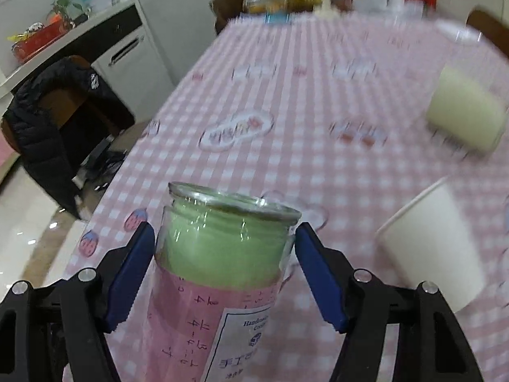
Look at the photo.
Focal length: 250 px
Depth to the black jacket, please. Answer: ~64.3 centimeters
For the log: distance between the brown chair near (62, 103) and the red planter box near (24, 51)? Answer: ~37.6 centimeters
